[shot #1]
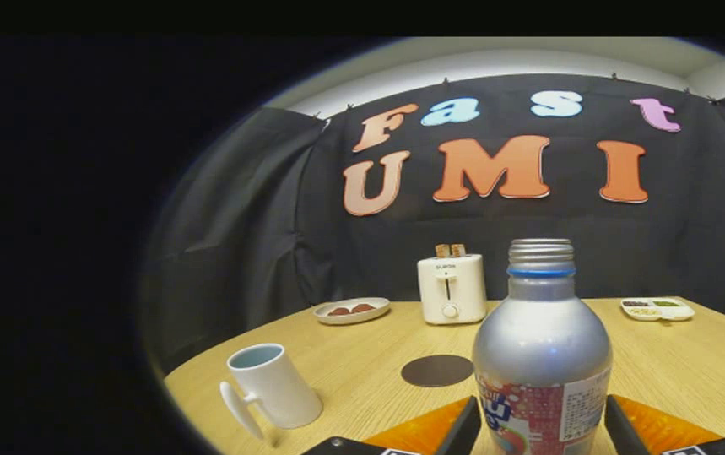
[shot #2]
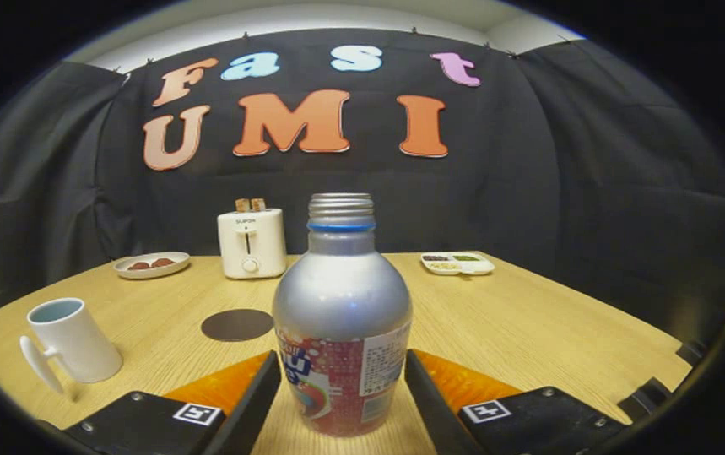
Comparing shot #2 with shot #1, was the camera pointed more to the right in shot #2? Yes
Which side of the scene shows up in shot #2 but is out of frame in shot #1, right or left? Right
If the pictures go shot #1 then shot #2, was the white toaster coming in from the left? No
